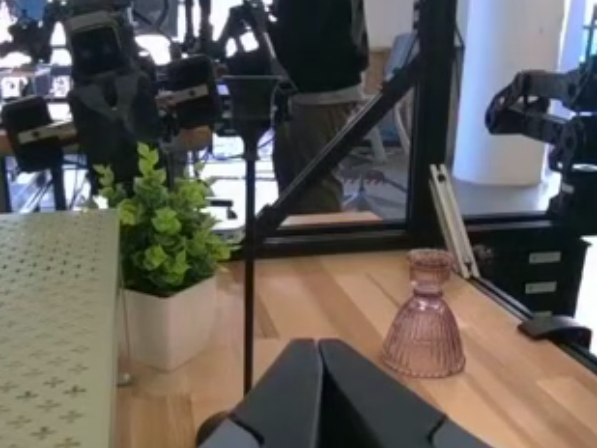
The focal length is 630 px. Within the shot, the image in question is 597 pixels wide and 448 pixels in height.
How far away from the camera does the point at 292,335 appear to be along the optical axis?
1.895 ft

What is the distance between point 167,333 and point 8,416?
0.297 meters

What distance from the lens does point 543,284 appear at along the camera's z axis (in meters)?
0.878

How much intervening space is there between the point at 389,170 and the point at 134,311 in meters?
0.508

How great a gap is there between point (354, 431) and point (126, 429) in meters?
0.388

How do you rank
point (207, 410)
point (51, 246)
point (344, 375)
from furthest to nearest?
point (207, 410) → point (51, 246) → point (344, 375)

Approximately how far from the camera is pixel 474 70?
415.3 centimetres

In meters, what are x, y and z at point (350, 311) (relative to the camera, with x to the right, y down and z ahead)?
(0.051, 0.089, 0.630)

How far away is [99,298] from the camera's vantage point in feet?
0.966

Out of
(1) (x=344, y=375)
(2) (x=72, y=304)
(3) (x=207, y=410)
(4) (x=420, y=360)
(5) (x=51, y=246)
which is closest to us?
(1) (x=344, y=375)

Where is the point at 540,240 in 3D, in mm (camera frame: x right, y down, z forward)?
(325, 24, 863)

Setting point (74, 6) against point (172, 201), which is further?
point (74, 6)

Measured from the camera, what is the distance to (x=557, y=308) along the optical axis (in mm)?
889

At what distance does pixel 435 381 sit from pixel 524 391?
0.222ft

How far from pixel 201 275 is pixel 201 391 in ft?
0.303

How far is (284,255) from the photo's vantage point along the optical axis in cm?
79.0

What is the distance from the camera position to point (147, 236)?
1.506 feet

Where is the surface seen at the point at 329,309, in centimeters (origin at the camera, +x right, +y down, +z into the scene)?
(3.0, 8.8, 63.4)

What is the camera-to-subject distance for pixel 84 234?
39.5cm

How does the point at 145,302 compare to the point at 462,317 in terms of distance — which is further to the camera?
the point at 462,317

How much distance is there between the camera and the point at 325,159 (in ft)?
2.504

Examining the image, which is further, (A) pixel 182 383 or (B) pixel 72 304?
(A) pixel 182 383

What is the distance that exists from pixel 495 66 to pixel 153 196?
403.1 cm
